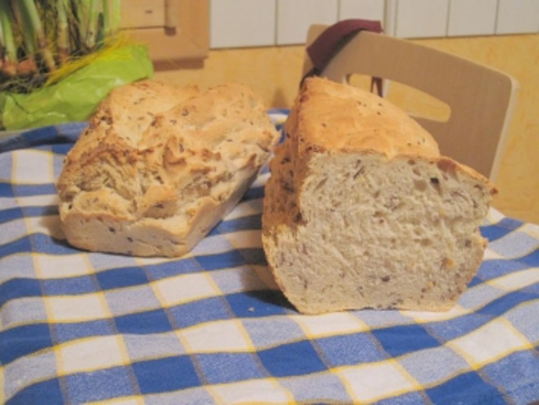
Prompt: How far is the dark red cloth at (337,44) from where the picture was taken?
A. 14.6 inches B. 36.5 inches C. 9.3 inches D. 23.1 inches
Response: B. 36.5 inches

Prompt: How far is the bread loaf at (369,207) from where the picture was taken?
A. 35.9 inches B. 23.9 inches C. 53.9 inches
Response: B. 23.9 inches

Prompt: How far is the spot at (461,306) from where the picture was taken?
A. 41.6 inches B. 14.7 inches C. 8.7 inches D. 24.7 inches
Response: D. 24.7 inches

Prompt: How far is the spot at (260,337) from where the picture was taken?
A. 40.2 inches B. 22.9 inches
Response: B. 22.9 inches

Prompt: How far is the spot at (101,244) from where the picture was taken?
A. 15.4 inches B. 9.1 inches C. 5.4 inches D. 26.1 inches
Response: D. 26.1 inches

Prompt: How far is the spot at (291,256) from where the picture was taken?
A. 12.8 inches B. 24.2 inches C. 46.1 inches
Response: B. 24.2 inches

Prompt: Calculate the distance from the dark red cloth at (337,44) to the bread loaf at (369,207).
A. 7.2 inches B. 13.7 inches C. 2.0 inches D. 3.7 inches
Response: B. 13.7 inches

